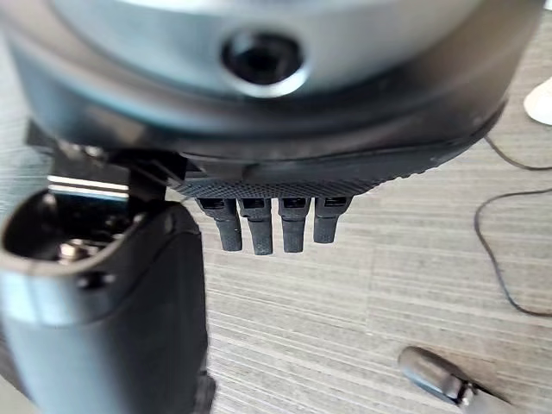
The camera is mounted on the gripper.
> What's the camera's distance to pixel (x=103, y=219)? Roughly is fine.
Roughly 2 inches
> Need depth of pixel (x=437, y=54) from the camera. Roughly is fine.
Roughly 2 inches
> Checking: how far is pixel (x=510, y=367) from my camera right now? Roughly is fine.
Roughly 19 inches
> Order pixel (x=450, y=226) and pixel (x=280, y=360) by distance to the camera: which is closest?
Pixel (x=450, y=226)
